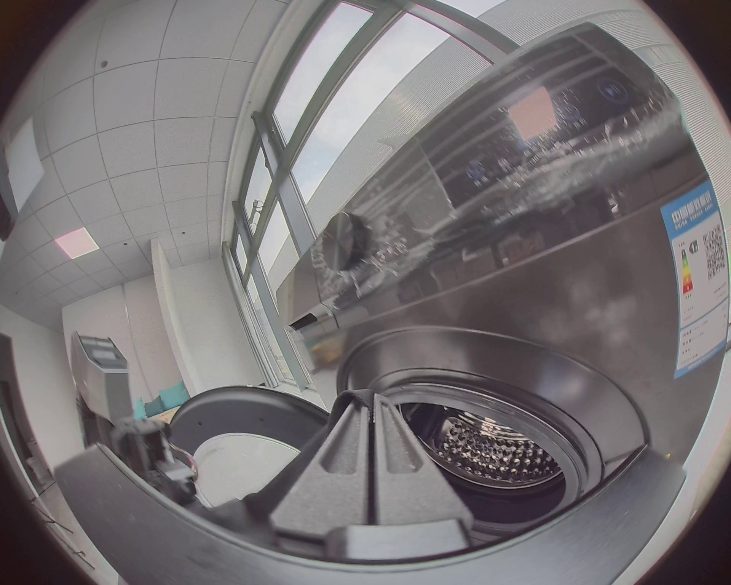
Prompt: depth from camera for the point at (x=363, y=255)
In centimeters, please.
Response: About 18.0 centimeters.

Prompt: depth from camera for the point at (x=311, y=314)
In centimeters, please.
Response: About 28.9 centimeters.

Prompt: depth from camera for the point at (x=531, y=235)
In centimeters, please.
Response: About 8.9 centimeters.

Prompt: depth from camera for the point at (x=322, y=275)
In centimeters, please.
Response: About 24.5 centimeters.

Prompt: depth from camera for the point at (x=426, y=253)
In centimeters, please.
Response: About 13.5 centimeters.

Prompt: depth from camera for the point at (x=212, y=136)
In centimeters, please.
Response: About 134.9 centimeters.

